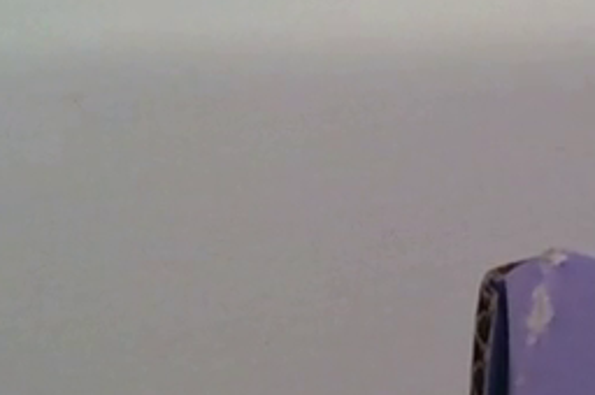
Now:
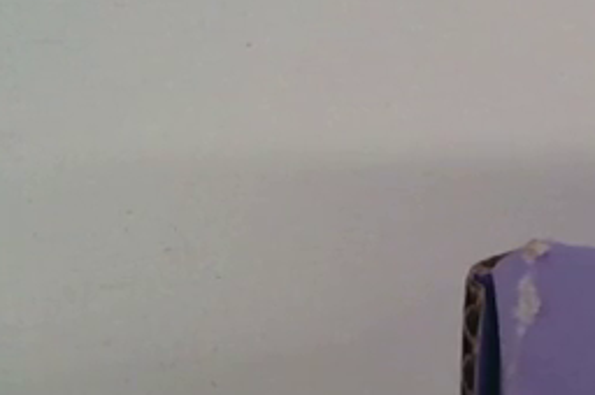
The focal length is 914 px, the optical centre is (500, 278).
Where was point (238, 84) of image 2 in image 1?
out of view
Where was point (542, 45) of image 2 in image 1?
[247, 19]
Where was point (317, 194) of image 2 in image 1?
out of view
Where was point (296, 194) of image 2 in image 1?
out of view
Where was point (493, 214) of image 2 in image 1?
[205, 242]
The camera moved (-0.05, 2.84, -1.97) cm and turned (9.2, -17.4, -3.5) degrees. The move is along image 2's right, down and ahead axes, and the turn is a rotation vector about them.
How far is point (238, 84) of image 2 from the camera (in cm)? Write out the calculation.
Same point in image 1: out of view, so can't triangulate
Estimated depth ≈ 17.7 cm
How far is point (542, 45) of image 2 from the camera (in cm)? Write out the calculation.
Same point in image 1: (247, 19)
Lens distortion: small
Without the rotation = (247, 19) rotated by (-9.2, 17.4, 3.5) degrees = (545, 173)
Disparity in y = 173 - 45 = 128 px
Pixels from centre = 173 - 278 = -105 px
Depth = (focal length * move down - pixels from centre * move ahead) / disparity = (914 * 2.84 - (-105) * (-1.97)) / 128 = (2595.76 - 206.85) / 128 = 2388.91 / 128 = 18.7 cm
